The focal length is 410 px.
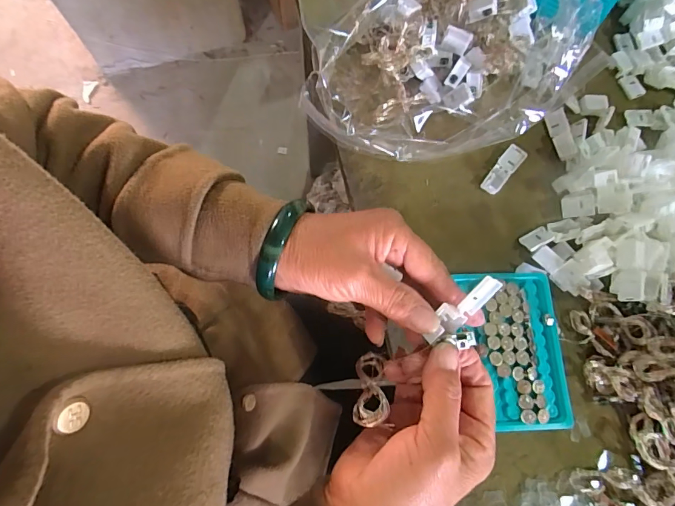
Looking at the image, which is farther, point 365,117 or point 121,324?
point 365,117

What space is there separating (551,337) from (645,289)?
0.327 feet

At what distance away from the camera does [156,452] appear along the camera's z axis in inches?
7.68

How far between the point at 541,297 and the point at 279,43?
45.77 inches

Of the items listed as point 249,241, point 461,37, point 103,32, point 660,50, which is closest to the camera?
point 249,241

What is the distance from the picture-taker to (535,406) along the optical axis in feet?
1.089

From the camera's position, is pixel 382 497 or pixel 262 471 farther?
pixel 262 471

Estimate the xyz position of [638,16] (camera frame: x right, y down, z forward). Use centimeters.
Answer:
(32.7, -25.7, 44.2)

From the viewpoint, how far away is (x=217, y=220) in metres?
0.251

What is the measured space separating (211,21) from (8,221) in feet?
3.815

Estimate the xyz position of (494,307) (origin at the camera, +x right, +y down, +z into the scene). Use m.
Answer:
(0.136, 0.047, 0.352)

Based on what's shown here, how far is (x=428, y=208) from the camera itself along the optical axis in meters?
0.400

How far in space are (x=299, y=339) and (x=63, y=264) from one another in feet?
1.131

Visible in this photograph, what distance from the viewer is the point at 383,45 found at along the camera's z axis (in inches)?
15.12

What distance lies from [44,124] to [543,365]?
412mm

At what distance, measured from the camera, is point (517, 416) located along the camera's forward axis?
1.100 ft

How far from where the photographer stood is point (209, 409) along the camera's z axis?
0.228 meters

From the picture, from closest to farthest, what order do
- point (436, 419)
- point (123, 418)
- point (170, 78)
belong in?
point (123, 418) → point (436, 419) → point (170, 78)

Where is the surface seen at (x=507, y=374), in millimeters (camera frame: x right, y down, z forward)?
(141, 101, 338)

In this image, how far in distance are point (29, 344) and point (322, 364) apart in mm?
475

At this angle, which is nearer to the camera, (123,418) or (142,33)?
(123,418)

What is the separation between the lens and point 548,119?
1.371 ft

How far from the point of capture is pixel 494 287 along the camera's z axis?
0.243 m
